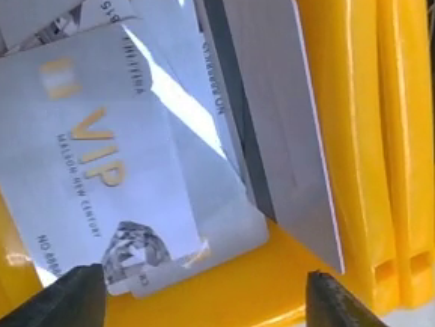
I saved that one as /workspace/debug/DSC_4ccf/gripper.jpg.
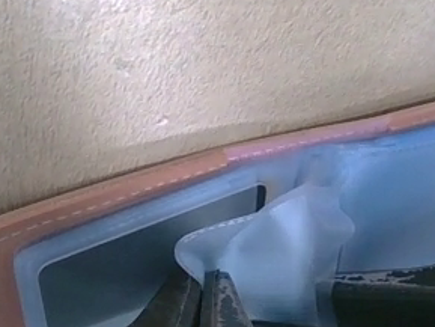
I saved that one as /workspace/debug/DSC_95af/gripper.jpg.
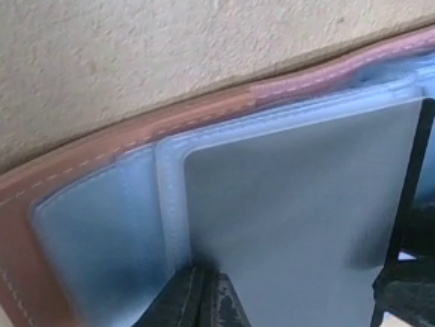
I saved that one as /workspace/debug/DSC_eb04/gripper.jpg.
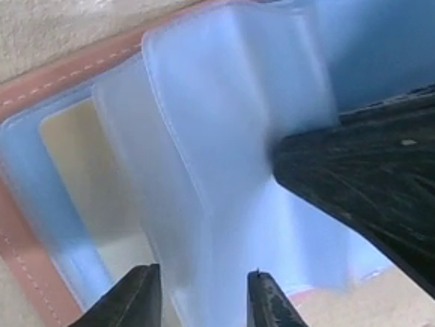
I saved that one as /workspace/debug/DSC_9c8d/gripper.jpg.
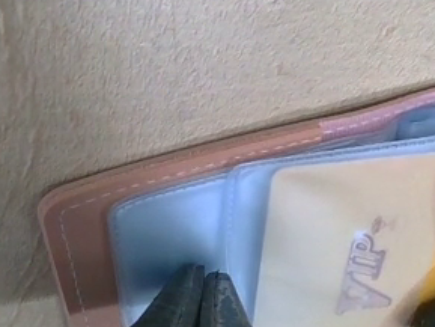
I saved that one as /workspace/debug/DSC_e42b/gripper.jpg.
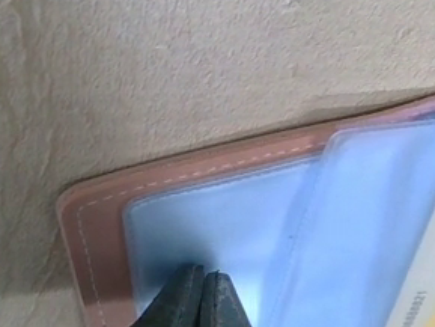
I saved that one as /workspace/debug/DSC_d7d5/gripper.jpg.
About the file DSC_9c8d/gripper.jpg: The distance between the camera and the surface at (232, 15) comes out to 14.3 cm.
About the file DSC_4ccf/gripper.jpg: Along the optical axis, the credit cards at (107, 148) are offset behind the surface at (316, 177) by 3.1 cm.
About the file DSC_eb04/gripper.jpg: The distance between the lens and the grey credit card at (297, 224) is 14.7 cm.
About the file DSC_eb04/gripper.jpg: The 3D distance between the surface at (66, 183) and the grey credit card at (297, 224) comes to 5.4 cm.
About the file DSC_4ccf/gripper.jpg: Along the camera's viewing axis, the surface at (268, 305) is 22.2 cm out.
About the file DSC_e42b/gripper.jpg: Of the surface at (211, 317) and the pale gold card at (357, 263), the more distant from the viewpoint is the pale gold card at (357, 263).
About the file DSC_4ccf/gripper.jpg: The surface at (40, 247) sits 20.9 cm from the camera.
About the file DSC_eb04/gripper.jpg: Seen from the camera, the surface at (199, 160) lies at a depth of 12.6 cm.
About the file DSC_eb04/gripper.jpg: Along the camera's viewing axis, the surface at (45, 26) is 10.0 cm out.
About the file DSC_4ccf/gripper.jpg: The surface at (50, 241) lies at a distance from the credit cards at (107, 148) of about 3.7 cm.
